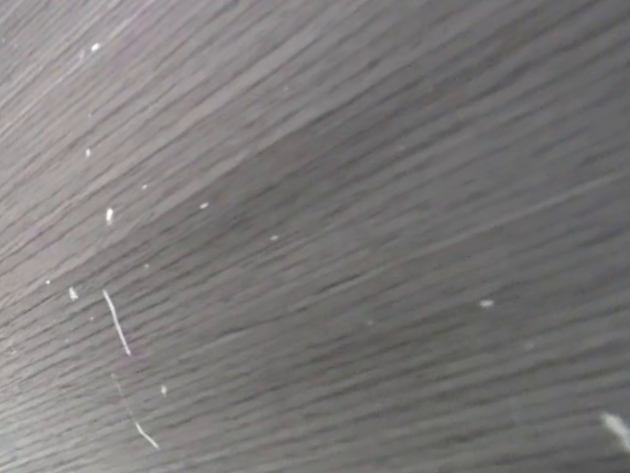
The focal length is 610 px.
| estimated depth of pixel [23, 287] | 0.15 metres. |
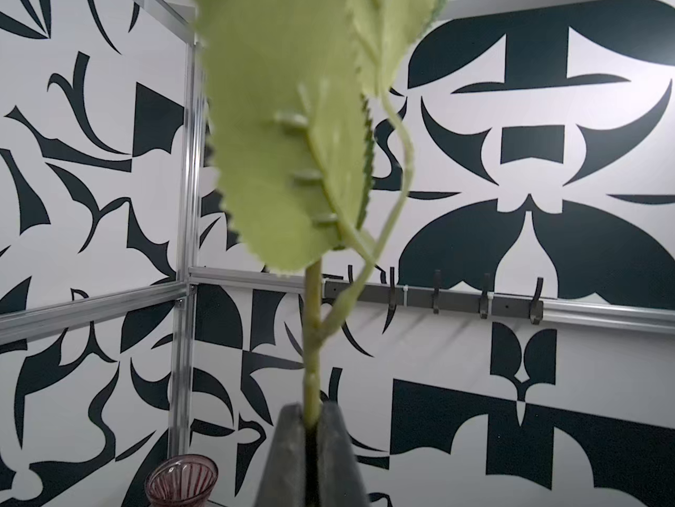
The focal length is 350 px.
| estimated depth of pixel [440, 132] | 0.67 metres. |
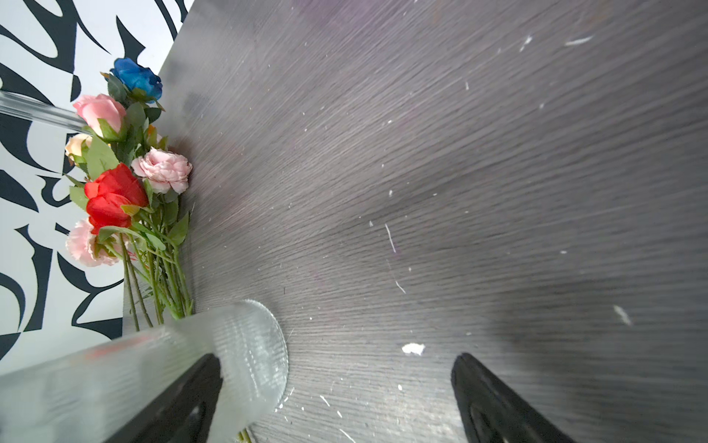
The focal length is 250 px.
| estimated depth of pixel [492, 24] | 0.12 metres. |
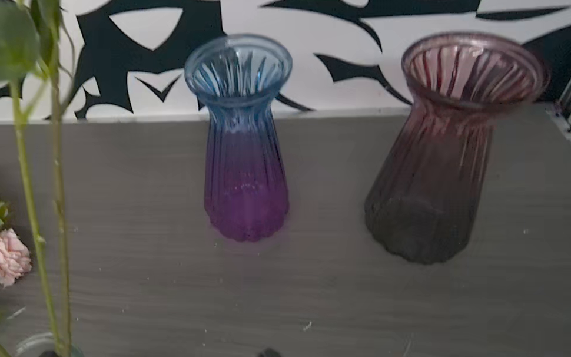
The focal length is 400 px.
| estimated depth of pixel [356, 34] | 0.59 metres. |
